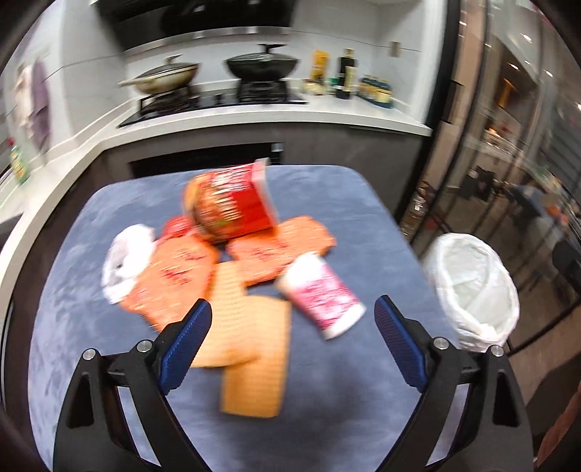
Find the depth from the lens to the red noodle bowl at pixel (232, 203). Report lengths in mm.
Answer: about 237 mm
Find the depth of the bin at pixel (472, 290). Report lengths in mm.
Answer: about 407 mm
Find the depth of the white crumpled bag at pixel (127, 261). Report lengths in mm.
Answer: about 245 mm
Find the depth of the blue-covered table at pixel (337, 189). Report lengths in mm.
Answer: about 447 mm
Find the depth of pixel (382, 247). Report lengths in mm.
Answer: about 343 mm
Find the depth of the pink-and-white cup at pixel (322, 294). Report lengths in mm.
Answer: about 211 mm
